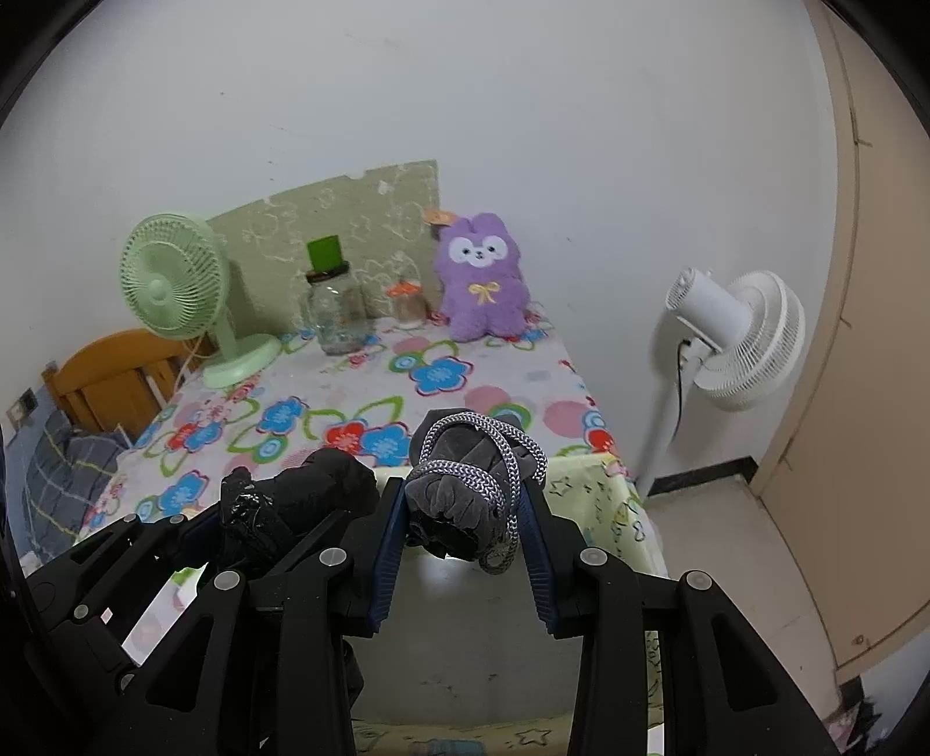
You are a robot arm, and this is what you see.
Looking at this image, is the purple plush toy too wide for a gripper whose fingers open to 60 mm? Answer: Yes.
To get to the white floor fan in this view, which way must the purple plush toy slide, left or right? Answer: Right.
